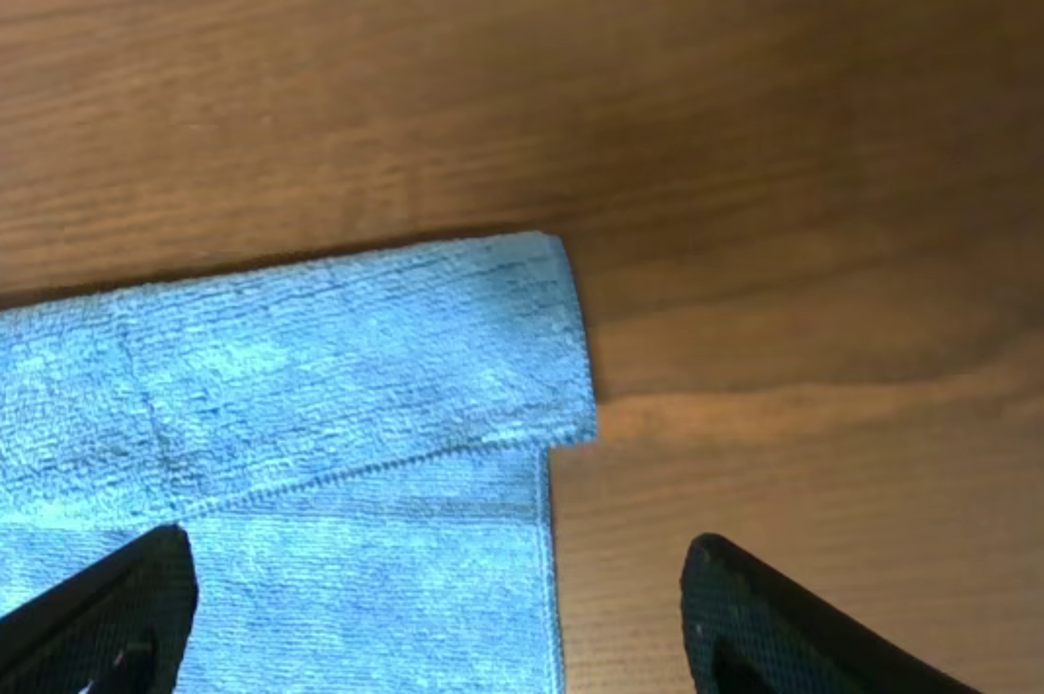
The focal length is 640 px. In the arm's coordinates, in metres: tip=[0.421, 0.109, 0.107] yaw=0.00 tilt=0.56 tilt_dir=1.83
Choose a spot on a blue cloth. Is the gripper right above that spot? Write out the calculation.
Blue cloth: pixel (311, 408)
Spot straight below the gripper: (489, 495)
Gap right in the image ≈ -0.059 m
Gap up in the image ≈ 0.027 m
Image right, in the arm's axes = (cos(yaw), sin(yaw)) = (cos(0.00), sin(0.00)) = (1.000, 0.000)
Image up, in the arm's axes = (-sin(yaw), cos(yaw)) = (0.000, 1.000)
Move = gap right × image right + gap up × image up = -0.059 × (1.000, 0.000) + 0.027 × (0.000, 1.000) = (-0.059, 0.027) m
Target = tip + move = (0.421, 0.109) + (-0.059, 0.027) = (0.362, 0.136) m
Distance to move = √((-0.059)² + 0.027²) = 0.065 m
Lined up (within 0.02 m)? 0.065 ≥ 0.02, so no
